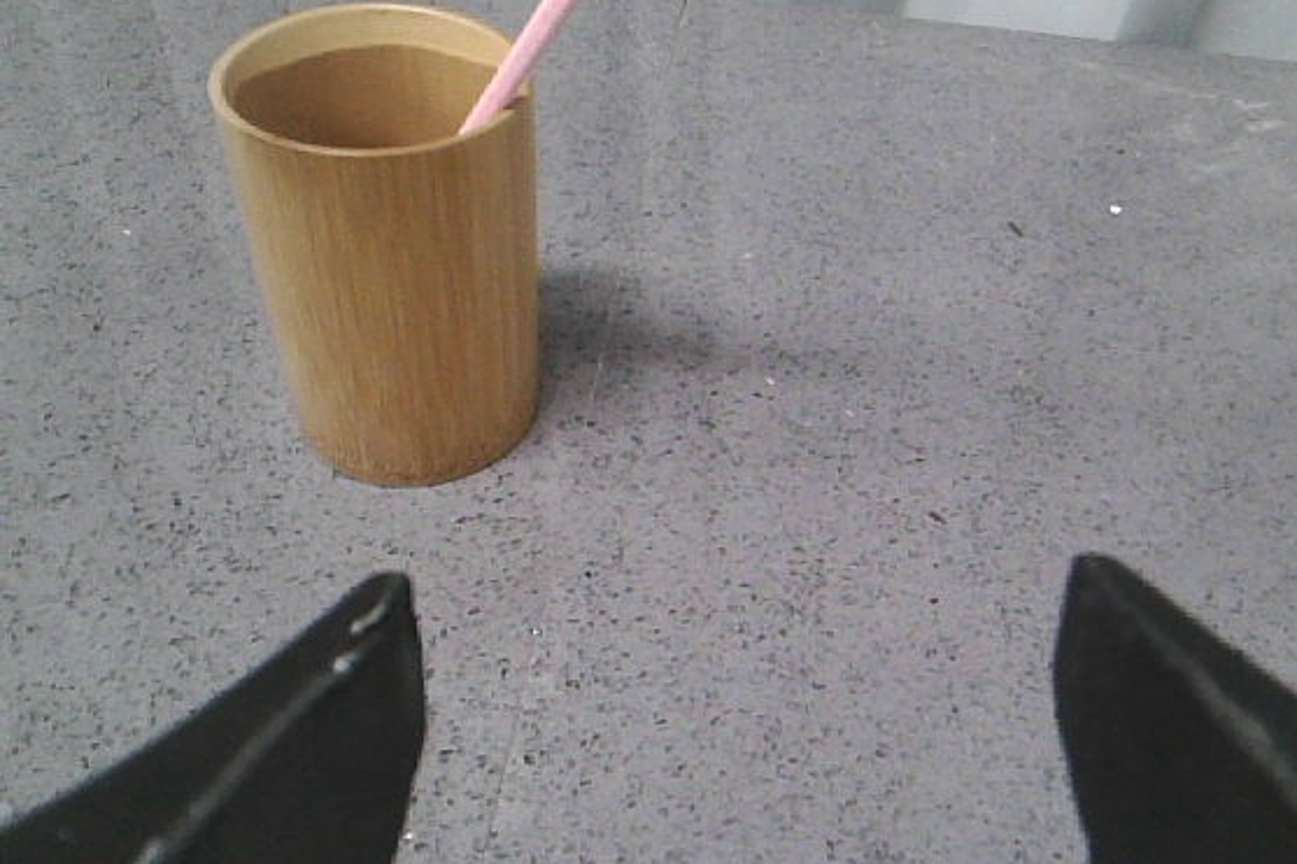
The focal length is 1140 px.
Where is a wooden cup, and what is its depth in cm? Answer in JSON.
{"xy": [390, 224], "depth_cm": 29.5}
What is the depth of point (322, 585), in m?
0.339
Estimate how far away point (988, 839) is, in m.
0.305
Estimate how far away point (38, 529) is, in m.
0.344
